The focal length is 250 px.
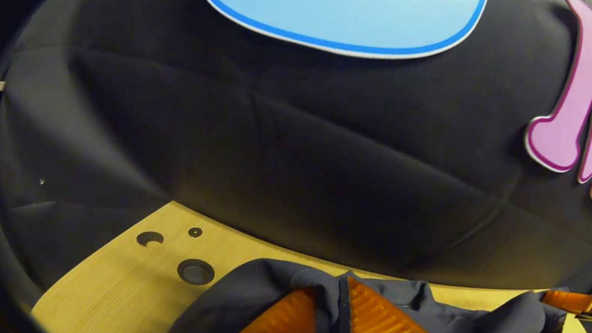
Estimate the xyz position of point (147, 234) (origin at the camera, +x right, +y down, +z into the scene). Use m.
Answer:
(-0.248, 0.121, 0.326)

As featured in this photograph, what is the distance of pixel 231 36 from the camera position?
19.6cm

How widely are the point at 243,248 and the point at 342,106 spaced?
0.30m

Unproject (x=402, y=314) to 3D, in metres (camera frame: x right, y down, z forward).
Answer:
(0.045, 0.078, 0.083)

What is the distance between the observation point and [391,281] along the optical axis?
1.049 feet

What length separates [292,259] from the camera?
0.37m

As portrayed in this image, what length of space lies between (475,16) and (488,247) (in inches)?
13.26

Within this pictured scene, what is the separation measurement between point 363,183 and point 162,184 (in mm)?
333

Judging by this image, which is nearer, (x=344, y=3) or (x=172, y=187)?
(x=344, y=3)

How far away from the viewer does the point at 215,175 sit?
313mm

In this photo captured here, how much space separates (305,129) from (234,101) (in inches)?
3.15

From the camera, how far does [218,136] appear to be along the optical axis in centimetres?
26.8

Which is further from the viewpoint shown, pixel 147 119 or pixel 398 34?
pixel 147 119

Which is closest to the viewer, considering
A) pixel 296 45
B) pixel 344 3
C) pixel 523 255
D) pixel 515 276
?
pixel 344 3

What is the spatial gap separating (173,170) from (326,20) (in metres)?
0.31

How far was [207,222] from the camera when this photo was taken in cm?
40.3

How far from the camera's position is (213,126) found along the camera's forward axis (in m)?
0.26

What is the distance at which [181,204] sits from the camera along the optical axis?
409 millimetres

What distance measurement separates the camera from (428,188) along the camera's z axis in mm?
225

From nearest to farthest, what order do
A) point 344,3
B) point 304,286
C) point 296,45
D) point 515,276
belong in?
point 304,286 < point 344,3 < point 296,45 < point 515,276

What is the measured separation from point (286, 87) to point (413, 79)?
11.2 cm

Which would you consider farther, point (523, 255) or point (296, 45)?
point (523, 255)

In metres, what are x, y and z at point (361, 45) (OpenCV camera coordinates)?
(0.047, -0.109, 0.163)
